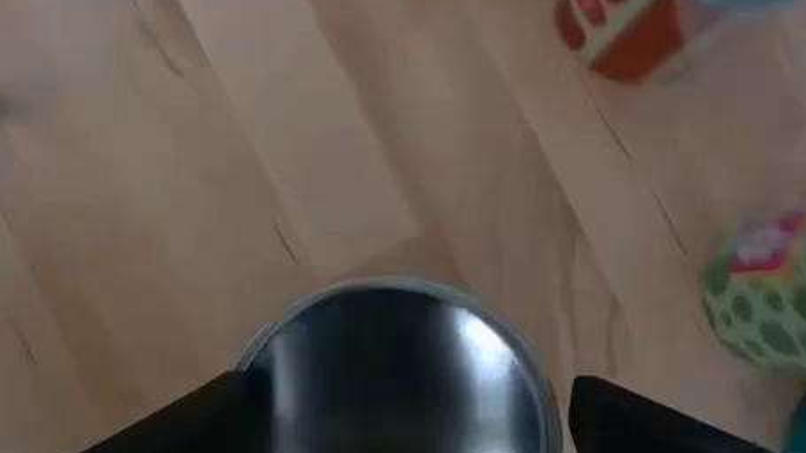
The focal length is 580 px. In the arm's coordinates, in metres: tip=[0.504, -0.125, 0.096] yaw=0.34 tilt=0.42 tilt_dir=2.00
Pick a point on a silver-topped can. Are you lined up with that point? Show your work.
Silver-topped can: pixel (399, 443)
Where the gripper would land: (425, 405)
Offset right in the image ≈ -0.006 m
Offset up in the image ≈ -0.007 m
Image right, in the arm's axes = (cos(yaw), sin(yaw)) = (cos(0.34), sin(0.34)) = (0.943, 0.333)
Image up, in the arm's axes = (-sin(yaw), cos(yaw)) = (-0.333, 0.943)
Move = offset right * image right + offset up * image up = -0.006 * (0.943, 0.333) + (-0.007) * (-0.333, 0.943) = (-0.003, -0.009) m
Goal = tip + move = (0.504, -0.125) + (-0.003, -0.009) = (0.501, -0.134) m
Distance to move = sqrt((-0.003)^2 + (-0.009)^2) = 0.009 m
Lined up (within 0.02 m)? 0.009 < 0.02, so yes
